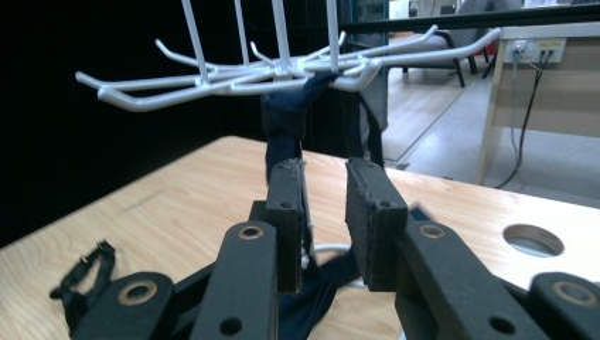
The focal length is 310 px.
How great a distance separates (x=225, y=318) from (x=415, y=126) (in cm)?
230.7

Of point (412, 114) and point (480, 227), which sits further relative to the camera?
point (412, 114)

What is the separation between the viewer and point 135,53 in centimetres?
104.5

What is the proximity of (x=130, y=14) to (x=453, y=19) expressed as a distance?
101.3 cm

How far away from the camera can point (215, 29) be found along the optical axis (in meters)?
1.296

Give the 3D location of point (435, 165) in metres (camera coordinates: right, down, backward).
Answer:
(0.753, -0.030, -1.687)

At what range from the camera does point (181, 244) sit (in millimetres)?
366

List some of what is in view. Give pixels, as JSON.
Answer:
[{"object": "dark fabric bow tie", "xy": [285, 128]}]

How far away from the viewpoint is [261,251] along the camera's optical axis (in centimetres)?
6.4

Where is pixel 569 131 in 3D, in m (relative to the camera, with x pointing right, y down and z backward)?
(1.006, -0.147, -1.131)

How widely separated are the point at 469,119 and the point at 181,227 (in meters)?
2.265

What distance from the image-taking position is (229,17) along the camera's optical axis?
133.8 cm

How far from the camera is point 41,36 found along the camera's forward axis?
83.6 cm

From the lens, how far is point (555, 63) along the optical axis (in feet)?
3.490

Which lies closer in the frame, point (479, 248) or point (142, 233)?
point (479, 248)

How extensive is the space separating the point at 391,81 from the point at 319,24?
2.334m

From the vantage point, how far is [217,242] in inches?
14.15

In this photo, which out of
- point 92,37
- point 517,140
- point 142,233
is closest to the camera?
point 142,233
